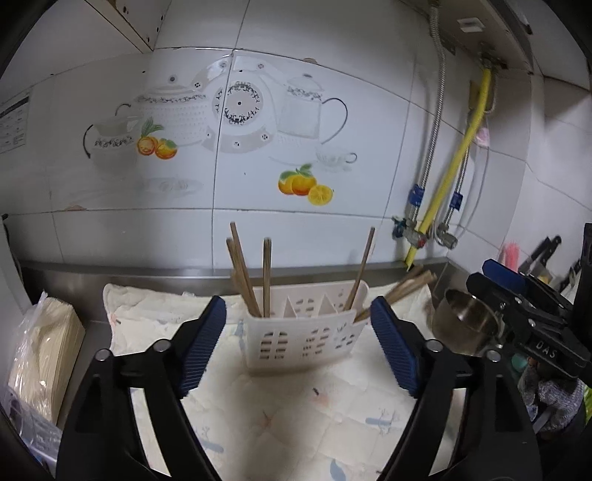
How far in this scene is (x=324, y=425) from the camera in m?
0.25

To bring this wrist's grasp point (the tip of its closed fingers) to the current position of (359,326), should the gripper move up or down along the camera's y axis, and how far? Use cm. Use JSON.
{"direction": "down", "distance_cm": 10.3}

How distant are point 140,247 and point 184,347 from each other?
33.0 centimetres

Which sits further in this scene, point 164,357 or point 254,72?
point 254,72

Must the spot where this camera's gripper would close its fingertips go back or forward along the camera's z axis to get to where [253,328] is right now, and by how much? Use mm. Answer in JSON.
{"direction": "forward", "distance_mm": 134}

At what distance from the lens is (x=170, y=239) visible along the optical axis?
1.088ft

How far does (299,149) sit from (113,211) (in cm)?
32.0

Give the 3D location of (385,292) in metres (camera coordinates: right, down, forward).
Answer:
(0.209, 0.128, 0.506)

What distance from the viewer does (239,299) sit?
373 millimetres

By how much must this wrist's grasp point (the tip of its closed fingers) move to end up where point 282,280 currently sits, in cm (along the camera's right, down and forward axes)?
(-2.7, 4.0, 27.8)

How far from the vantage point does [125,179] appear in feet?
0.86

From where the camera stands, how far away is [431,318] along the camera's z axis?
503 mm

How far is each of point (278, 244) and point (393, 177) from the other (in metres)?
0.26

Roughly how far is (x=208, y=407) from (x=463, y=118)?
78.9cm

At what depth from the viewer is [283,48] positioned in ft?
0.82

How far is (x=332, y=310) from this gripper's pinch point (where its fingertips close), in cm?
24.2

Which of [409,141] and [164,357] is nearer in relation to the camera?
[164,357]

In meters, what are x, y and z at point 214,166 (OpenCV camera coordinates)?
(-0.123, -0.106, 0.307)

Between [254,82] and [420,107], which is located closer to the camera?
[254,82]

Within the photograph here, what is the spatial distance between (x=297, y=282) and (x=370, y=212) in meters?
0.20

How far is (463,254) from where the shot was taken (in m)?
0.55

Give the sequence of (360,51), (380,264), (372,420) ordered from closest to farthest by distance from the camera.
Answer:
(372,420) → (360,51) → (380,264)

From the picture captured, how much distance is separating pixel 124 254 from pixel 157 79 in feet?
0.94

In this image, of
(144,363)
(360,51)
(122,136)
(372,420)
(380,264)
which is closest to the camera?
(144,363)

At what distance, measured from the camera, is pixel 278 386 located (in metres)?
0.30

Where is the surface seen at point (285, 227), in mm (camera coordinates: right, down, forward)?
(-22, -20, 390)

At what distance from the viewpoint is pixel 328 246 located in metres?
0.44
